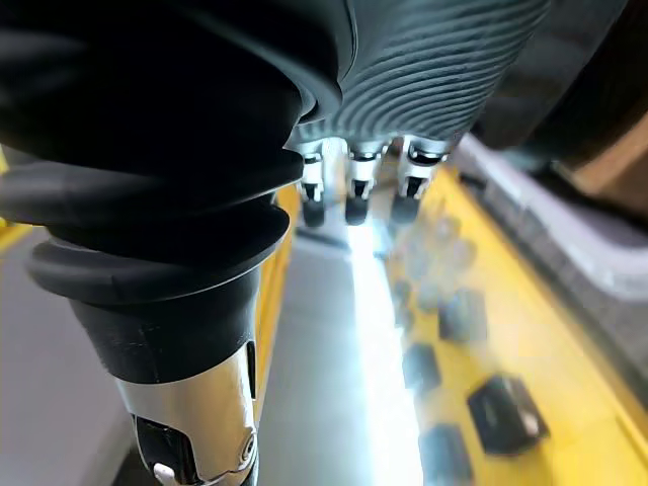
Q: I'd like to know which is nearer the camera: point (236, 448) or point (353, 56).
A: point (353, 56)
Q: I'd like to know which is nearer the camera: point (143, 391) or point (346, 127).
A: point (143, 391)
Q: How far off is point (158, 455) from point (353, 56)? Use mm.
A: 96
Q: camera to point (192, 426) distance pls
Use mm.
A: 71
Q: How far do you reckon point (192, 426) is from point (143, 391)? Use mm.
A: 15
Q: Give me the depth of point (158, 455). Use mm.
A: 71
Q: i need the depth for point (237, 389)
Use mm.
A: 76
